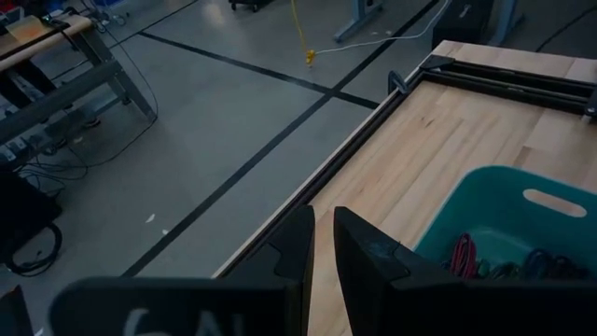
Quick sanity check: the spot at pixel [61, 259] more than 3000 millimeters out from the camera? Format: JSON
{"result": false}
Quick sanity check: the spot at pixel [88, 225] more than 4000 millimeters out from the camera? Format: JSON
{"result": false}
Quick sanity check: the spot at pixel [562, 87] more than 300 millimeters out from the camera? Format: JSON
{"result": true}
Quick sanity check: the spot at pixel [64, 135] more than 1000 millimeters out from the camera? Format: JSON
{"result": true}
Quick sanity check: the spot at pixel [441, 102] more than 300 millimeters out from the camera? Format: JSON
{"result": true}
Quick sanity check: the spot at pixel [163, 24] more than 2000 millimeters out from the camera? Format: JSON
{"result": true}
